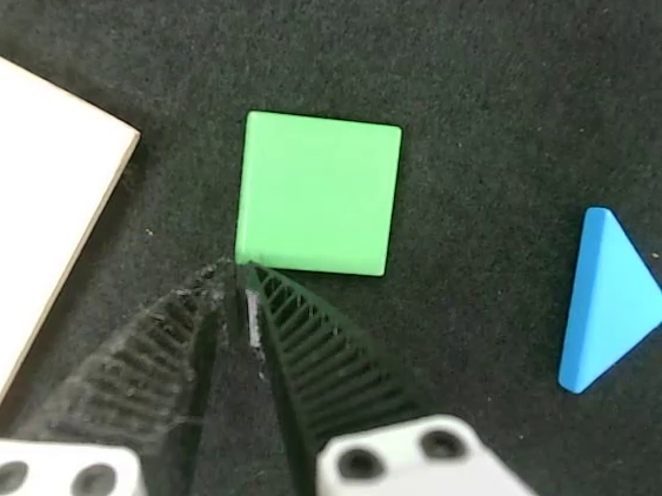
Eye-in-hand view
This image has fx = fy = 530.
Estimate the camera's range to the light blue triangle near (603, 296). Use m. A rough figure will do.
about 0.14 m
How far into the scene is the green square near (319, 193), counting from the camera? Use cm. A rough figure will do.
about 13 cm
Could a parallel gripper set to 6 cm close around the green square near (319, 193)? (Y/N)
Y
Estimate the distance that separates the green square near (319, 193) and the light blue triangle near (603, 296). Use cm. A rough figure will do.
about 8 cm
